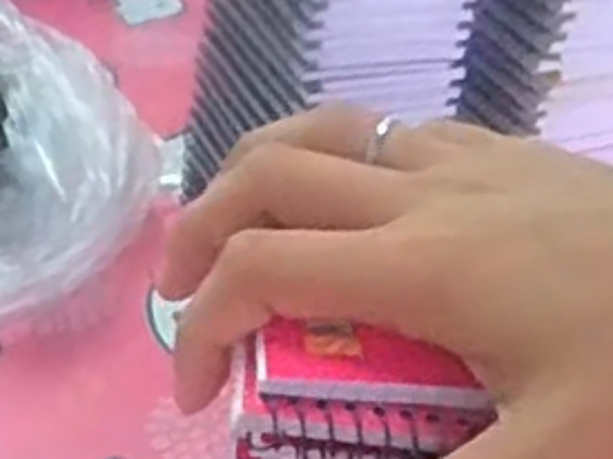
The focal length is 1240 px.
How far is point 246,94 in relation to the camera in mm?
697

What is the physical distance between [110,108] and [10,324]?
0.14m

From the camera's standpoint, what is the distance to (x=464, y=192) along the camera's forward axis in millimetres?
296

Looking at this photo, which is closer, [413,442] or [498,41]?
[413,442]

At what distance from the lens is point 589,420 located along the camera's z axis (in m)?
0.26

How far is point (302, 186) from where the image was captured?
0.31 metres

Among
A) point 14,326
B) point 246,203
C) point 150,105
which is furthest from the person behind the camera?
point 150,105

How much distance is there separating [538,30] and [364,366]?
1.332 ft

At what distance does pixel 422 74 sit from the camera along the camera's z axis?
646mm

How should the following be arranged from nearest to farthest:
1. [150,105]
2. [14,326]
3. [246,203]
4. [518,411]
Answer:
[518,411] < [246,203] < [14,326] < [150,105]

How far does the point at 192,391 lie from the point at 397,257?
0.208 feet

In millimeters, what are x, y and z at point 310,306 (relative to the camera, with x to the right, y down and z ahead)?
(1, 18, 286)

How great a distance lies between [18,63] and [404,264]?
49.0 centimetres

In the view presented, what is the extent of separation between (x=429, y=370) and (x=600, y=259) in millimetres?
47

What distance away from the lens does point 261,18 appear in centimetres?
65.2

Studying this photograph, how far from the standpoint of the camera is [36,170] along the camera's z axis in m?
0.68

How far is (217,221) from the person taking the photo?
31.9 cm

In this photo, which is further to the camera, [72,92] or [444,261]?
[72,92]

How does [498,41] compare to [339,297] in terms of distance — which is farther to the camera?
[498,41]

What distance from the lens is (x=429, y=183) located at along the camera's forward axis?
303 mm

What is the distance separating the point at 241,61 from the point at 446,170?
40.0cm

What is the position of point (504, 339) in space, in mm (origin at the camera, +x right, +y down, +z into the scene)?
(42, 23, 271)

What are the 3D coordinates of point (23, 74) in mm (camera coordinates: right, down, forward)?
(-165, -91, 716)
